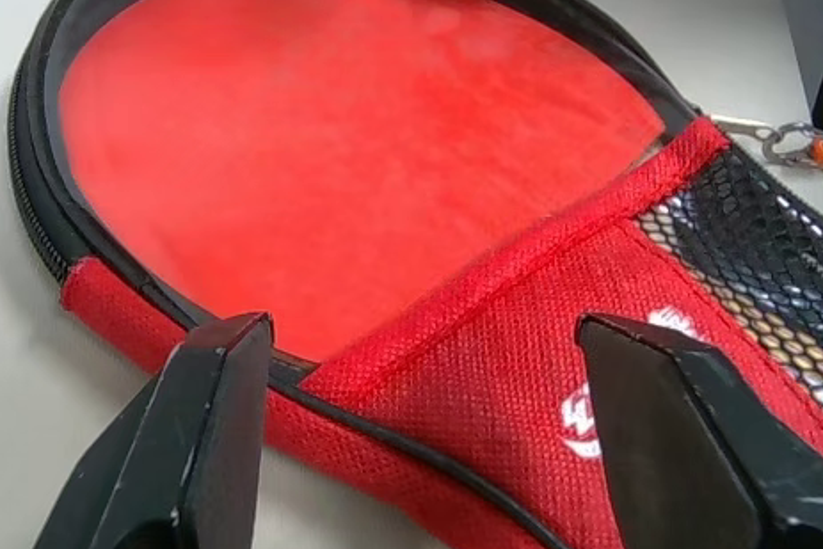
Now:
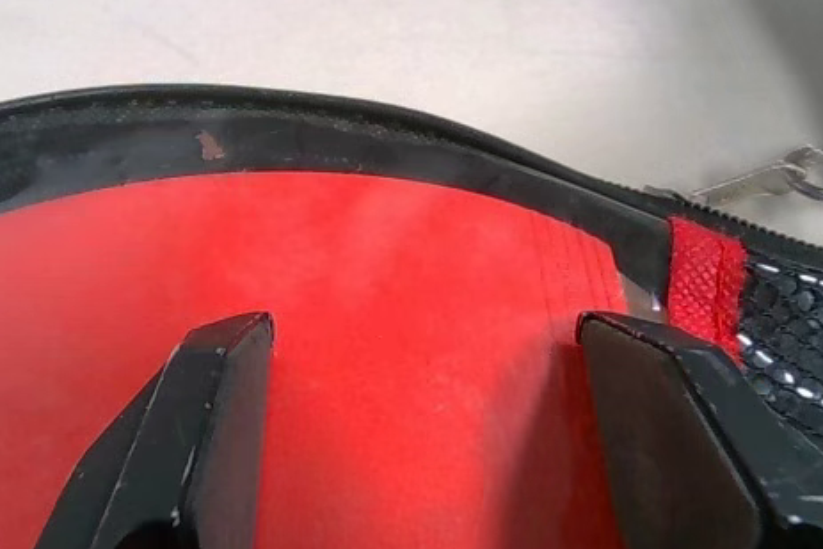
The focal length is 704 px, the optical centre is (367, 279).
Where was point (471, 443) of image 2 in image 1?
[308, 75]
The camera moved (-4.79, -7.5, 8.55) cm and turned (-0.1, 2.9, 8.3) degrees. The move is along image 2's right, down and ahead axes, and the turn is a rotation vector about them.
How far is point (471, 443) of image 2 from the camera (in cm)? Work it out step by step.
Match in image 1: (308, 75)
Lens distortion: small
Without the rotation = (308, 75) rotated by (0.1, -2.9, -8.3) degrees = (243, 86)
Disparity in y = 86 − 443 = -357 px
Pixels from centre = 86 − 279 = -193 px
Depth = (focal length × move down − pixels from centre × move ahead) ÷ disparity = (704 × (-7.5) − (-193) × 8.55) ÷ (-357) = (-5280 − (-1650.15)) ÷ (-357) = -3629.85 ÷ (-357) = 10.2 cm
